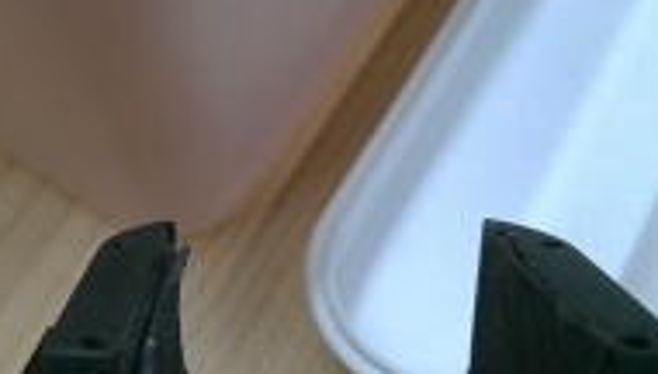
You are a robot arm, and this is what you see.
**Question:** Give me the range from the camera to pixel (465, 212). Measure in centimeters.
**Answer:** Roughly 19.5 cm from the viewpoint.

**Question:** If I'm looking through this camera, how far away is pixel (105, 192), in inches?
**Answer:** Depth: 6.8 in.

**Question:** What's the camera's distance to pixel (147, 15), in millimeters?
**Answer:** 117 mm, roughly.

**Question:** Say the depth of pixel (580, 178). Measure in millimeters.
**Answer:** Approximately 201 mm.

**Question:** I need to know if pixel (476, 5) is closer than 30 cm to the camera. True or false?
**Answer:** True.

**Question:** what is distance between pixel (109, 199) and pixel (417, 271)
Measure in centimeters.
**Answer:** Close to 7.7 cm.

